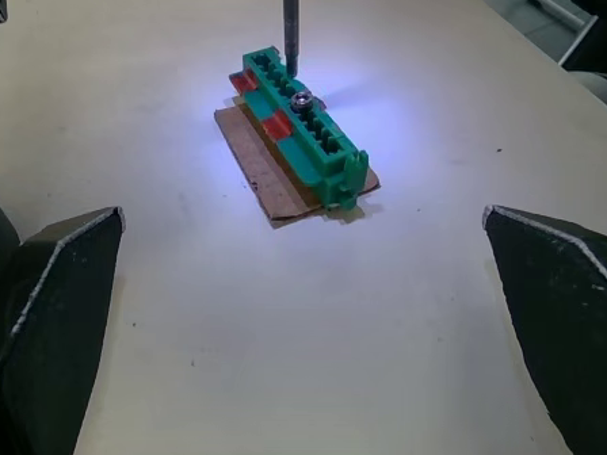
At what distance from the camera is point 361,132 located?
13.1 cm

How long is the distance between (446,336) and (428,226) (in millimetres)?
24

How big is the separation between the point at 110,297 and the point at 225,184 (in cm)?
3.7

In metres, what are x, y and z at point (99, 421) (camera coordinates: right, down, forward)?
(-0.036, 0.034, 0.092)

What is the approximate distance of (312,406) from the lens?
0.311 feet

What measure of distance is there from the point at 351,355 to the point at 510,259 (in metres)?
0.03

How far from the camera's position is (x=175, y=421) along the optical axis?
93 millimetres

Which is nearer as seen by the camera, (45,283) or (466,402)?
(45,283)

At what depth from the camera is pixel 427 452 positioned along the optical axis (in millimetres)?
90

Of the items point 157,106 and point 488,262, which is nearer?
point 488,262

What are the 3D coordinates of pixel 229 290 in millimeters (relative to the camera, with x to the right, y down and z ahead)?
(-15, 13, 108)

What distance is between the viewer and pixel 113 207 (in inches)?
4.39

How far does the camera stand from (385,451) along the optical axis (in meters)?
0.09

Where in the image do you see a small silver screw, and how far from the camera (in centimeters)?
[300,100], 12.4 centimeters

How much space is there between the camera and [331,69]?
14.6 cm

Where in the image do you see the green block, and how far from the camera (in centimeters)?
(305,132), 12.1 centimeters

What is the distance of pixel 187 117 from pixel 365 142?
1.85 inches

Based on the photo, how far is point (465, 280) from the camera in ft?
0.35
